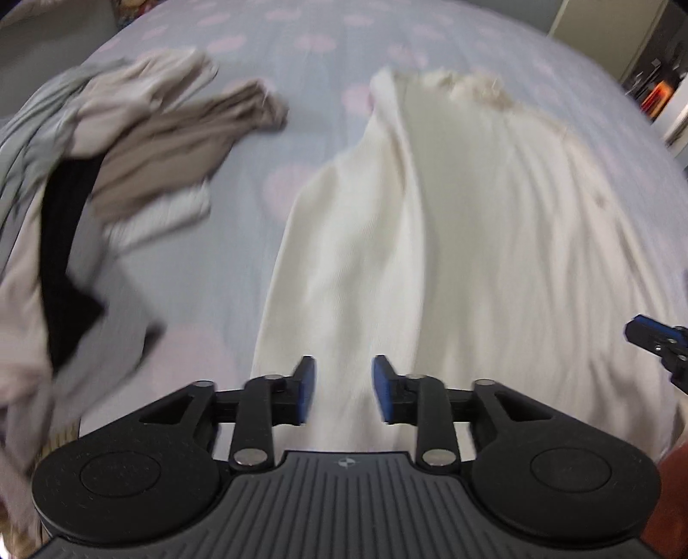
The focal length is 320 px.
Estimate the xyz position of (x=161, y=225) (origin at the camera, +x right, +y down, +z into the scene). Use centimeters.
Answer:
(-15.5, -5.4, 23.8)

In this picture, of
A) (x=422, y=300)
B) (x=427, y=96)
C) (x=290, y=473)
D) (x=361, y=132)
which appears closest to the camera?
(x=290, y=473)

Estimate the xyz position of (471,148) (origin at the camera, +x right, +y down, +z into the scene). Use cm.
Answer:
(14.8, -16.3, 32.7)

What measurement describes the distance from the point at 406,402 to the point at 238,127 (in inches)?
12.01

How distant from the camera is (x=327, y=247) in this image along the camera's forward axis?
252mm

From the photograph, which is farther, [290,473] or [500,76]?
[500,76]

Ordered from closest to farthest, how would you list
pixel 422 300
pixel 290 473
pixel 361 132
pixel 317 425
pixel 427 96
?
pixel 290 473
pixel 317 425
pixel 422 300
pixel 361 132
pixel 427 96

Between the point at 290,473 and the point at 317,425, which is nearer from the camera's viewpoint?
the point at 290,473

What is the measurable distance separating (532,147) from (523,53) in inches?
18.84

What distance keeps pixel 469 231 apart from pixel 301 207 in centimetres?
15.2

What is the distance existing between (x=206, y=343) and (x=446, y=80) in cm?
44.8

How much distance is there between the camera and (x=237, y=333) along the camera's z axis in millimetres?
221

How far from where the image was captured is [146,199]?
237 mm

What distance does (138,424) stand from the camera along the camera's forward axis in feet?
0.211

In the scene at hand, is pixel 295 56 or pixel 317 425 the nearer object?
pixel 317 425

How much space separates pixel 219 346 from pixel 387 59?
46.4cm

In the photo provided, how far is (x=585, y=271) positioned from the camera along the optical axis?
0.900ft

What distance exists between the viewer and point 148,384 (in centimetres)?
19.7

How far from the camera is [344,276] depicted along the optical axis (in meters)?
0.241

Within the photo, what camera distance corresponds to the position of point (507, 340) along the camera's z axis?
23.5cm

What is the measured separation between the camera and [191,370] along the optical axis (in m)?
0.206

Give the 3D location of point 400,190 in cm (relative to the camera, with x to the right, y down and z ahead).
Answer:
(5.2, -9.2, 28.6)

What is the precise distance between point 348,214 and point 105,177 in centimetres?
23.3
